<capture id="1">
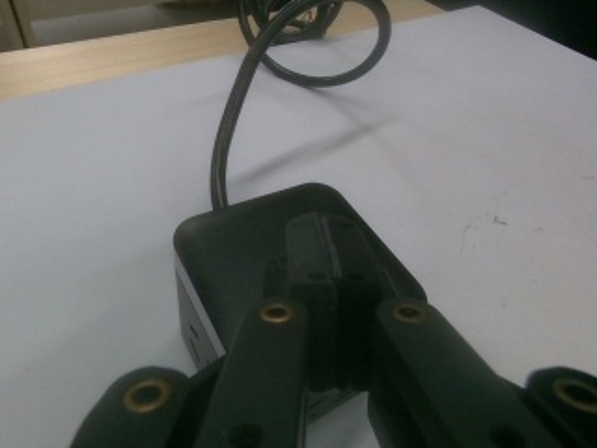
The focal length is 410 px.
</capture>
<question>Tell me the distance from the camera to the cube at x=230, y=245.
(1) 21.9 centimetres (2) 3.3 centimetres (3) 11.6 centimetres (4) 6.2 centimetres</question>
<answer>(3)</answer>
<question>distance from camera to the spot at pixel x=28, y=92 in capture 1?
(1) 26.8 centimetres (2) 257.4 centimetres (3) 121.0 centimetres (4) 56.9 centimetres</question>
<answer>(1)</answer>
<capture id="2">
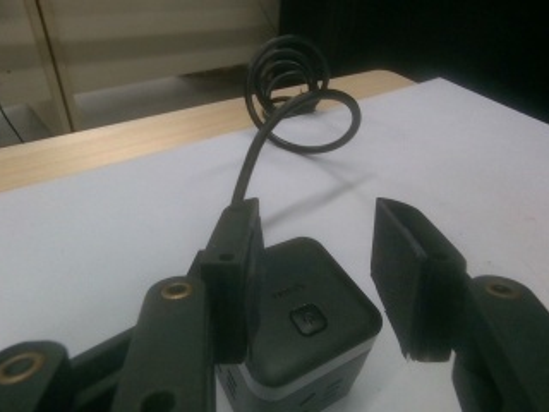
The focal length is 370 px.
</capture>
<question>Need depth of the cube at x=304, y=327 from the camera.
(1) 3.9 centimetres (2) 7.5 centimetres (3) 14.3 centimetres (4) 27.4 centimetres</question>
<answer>(3)</answer>
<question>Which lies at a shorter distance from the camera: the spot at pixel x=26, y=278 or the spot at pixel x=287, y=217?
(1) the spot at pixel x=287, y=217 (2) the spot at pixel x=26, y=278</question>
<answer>(2)</answer>
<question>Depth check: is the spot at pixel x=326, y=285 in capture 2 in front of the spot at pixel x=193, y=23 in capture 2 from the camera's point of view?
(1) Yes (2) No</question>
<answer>(1)</answer>
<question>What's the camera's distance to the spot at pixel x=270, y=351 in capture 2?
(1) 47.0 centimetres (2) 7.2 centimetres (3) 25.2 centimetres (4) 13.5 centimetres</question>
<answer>(4)</answer>
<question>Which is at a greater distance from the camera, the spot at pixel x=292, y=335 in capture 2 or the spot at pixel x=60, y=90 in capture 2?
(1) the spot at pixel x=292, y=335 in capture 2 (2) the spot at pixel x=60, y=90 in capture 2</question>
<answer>(2)</answer>
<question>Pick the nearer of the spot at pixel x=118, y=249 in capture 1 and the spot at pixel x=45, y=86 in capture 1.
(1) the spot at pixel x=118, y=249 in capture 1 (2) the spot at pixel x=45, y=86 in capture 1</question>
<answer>(1)</answer>
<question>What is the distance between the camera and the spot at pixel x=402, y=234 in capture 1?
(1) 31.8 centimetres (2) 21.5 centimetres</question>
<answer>(2)</answer>
